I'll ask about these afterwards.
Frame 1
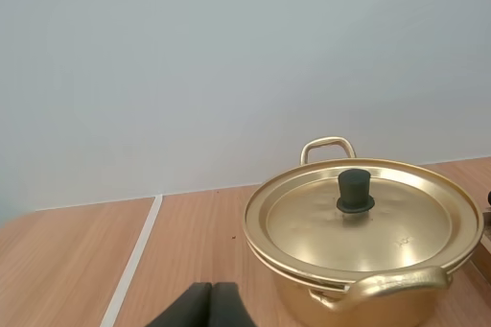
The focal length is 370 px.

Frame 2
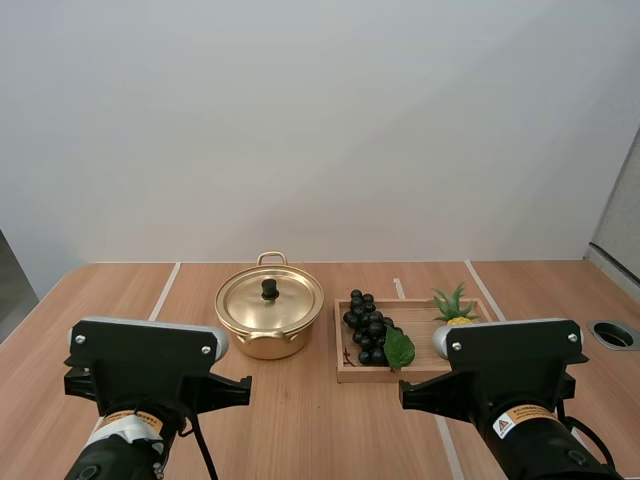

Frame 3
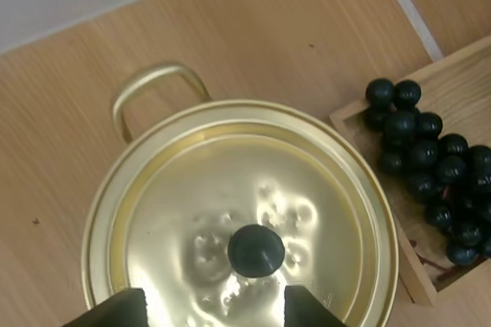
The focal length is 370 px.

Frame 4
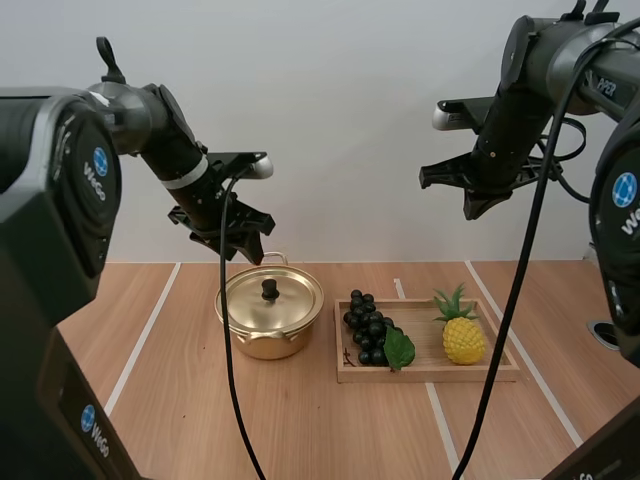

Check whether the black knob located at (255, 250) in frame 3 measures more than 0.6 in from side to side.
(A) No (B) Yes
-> B
